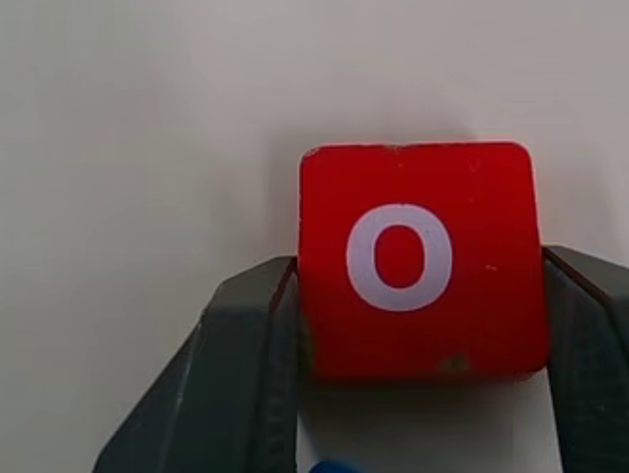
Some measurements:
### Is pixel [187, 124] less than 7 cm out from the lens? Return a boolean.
false

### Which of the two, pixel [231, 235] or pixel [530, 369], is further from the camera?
pixel [231, 235]

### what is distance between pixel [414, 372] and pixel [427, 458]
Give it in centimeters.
1.9

